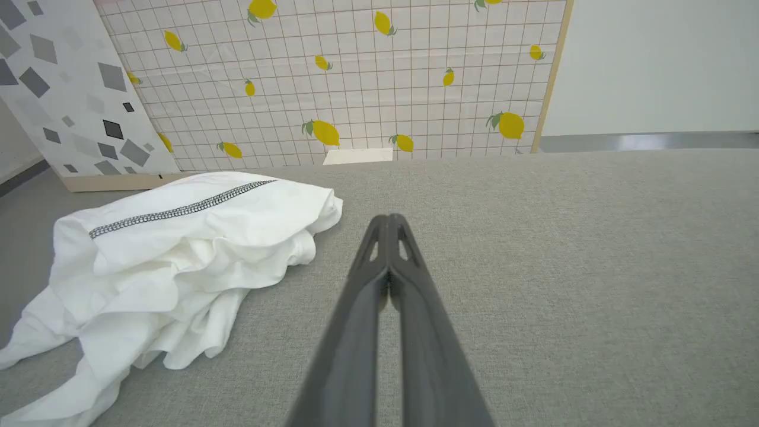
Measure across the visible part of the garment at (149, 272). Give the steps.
Physical span ≈ 13.4 cm
Edge pixels: (111, 203), (195, 357)
Span in pixels = sqrt((195 - 111)^2 + (357 - 203)^2) = 175 px
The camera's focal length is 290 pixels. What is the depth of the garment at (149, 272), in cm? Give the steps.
Depth = focal length * physical span / span in pixels = 290 * 13.4 / 175 = 22.2 cm
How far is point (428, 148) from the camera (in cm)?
94.9
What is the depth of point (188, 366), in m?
0.21
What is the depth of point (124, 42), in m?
0.78
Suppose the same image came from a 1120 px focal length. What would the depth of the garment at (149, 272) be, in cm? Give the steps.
Depth = focal length * physical span / span in pixels = 1120 * 13.4 / 175 = 85.8 cm
